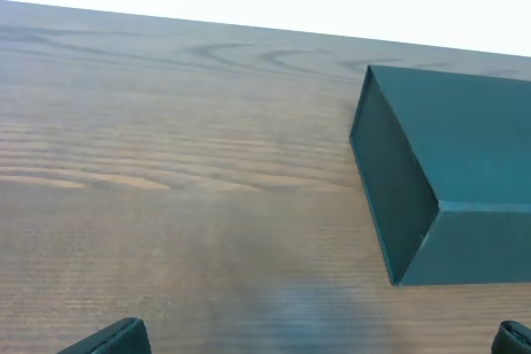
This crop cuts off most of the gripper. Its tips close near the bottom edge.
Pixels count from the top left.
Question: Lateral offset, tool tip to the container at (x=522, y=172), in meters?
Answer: right: 0.133m

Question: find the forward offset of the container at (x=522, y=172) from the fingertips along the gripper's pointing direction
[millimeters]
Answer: 156mm

